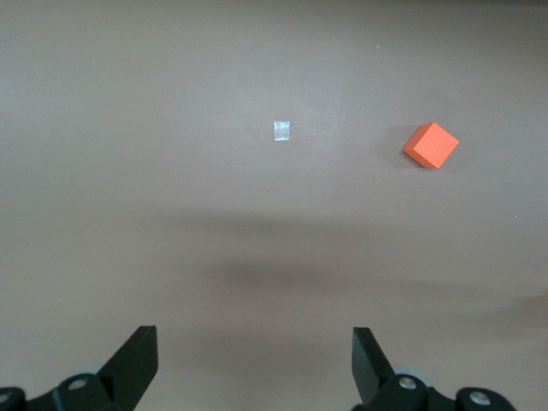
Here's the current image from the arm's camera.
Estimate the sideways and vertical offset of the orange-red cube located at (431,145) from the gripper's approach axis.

right by 9.3 in / up by 5.0 in

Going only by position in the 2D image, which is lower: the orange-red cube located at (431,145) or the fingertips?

the fingertips

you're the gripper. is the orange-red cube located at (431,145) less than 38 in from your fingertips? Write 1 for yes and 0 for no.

1

